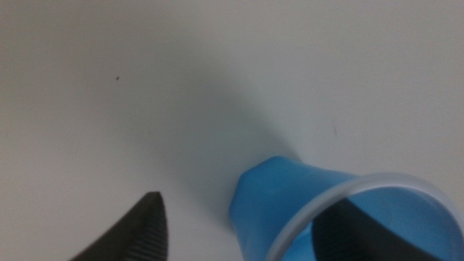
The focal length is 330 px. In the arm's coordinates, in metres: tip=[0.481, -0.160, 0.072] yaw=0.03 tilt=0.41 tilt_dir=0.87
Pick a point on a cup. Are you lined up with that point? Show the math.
Cup: at (290, 199)
Spot straight below the gripper: (219, 184)
Error right in the image ~ 0.021 m
Error up in the image ~ 0.000 m
Image right, in the arm's axes = (cos(yaw), sin(yaw)) = (cos(0.03), sin(0.03)) = (1.000, 0.030)
Image up, in the arm's axes = (-sin(yaw), cos(yaw)) = (-0.030, 1.000)
Move = error right * image right + error up * image up = 0.021 * (1.000, 0.030) + 0.000 * (-0.030, 1.000) = (0.021, 0.001) m
Target = tip + move = (0.481, -0.160) + (0.021, 0.001) = (0.502, -0.159) m
Distance to move = sqrt(0.021**2 + 0.001**2) = 0.021 m
Lined up (within 0.02 m)? 0.021 >= 0.02, so no
